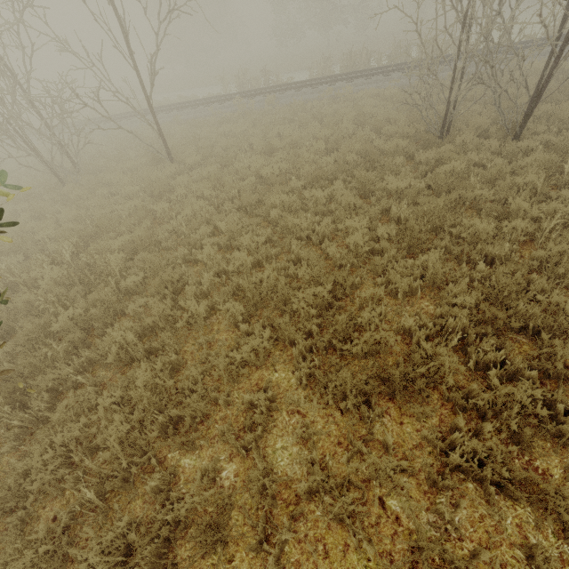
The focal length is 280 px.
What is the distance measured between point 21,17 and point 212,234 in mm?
10409

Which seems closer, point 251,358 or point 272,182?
point 251,358

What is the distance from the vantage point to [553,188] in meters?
6.55

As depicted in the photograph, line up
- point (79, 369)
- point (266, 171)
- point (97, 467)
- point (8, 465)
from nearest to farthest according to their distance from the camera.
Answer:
1. point (97, 467)
2. point (8, 465)
3. point (79, 369)
4. point (266, 171)

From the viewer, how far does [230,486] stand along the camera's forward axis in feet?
11.0

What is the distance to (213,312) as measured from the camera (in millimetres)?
5512

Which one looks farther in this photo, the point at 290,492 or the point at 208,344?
the point at 208,344

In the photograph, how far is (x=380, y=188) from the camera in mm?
7352

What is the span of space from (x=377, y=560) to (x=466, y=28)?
11.2 m

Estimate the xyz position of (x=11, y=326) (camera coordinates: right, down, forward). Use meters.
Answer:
(-5.66, 0.87, 5.89)

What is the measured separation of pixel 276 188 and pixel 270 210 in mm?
1216

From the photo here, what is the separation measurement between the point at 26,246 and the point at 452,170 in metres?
11.7

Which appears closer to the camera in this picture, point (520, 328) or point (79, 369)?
point (520, 328)

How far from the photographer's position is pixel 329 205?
23.2 feet

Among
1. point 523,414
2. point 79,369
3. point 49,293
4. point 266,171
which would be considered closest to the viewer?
point 523,414

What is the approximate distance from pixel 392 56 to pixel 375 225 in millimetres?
20941

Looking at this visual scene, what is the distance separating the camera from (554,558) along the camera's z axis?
2.42 metres

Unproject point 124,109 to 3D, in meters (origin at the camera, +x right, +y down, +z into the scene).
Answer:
(-13.71, -15.01, 24.44)

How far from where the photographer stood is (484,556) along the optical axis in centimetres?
260

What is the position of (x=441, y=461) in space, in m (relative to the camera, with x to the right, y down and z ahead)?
(1.74, 1.96, 3.15)

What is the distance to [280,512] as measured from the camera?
3.09 m
